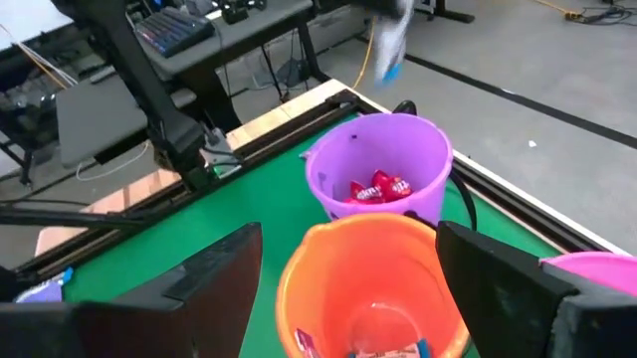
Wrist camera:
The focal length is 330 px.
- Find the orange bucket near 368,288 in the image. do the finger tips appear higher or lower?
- The finger tips are higher in the image.
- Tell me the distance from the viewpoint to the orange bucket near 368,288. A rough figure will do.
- Close to 380 mm.
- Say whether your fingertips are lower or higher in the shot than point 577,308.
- In the shot, the fingertips appear higher than point 577,308.
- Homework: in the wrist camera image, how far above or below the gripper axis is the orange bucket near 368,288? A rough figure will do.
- That's 196 mm down, gripper frame.
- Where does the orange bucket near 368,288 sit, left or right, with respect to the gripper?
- Right, I think.
